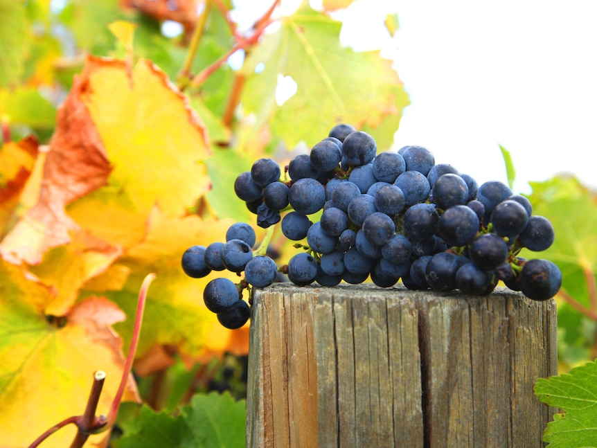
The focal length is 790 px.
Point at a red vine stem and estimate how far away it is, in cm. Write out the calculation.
Location: (131, 347)
Edges: (112, 423), (149, 273)
Apparent span = sqrt((149 - 112)^2 + (423 - 273)^2) = 154 px
Physical span: about 6.2 cm
Distance = focal length * physical span / apparent span = 790 * 6.2 / 154 = 31.8 cm
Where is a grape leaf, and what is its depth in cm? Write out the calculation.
Location: (318, 81)
Edges: (243, 68), (405, 95)
Apparent span = sqrt((405 - 243)^2 + (95 - 68)^2) = 164 px
Physical span: about 8.6 cm
Distance = focal length * physical span / apparent span = 790 * 8.6 / 164 = 41.4 cm
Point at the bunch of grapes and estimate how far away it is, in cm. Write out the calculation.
Location: (376, 226)
Edges: (190, 248), (553, 232)
Apparent span = sqrt((553 - 190)^2 + (248 - 232)^2) = 363 px
Physical span: about 13.0 cm
Distance = focal length * physical span / apparent span = 790 * 13.0 / 363 = 28.3 cm
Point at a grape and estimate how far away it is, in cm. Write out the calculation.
Location: (458, 226)
Edges: (442, 238), (474, 212)
Apparent span = sqrt((474 - 442)^2 + (238 - 212)^2) = 41 px
Physical span: about 1.4 cm
Distance = focal length * physical span / apparent span = 790 * 1.4 / 41 = 27.0 cm
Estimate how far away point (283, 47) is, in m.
0.423
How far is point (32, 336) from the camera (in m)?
0.337
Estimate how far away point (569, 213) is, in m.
0.466
